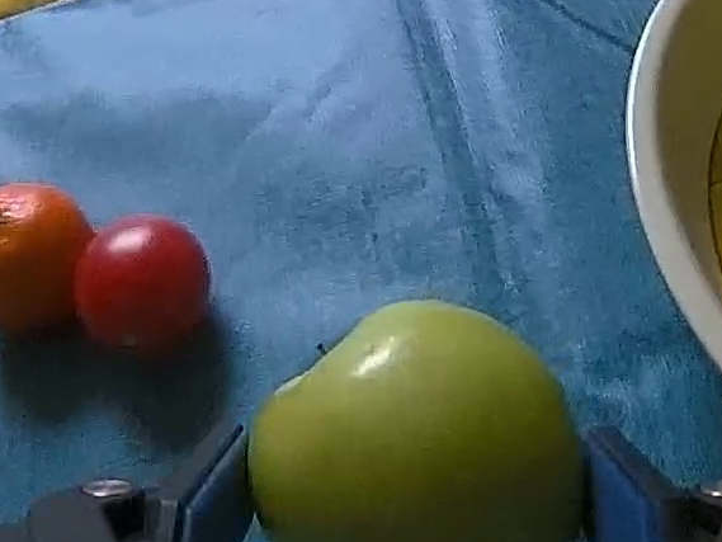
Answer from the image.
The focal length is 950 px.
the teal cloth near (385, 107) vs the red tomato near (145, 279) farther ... The teal cloth
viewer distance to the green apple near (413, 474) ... 116 millimetres
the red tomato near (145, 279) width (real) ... 30 millimetres
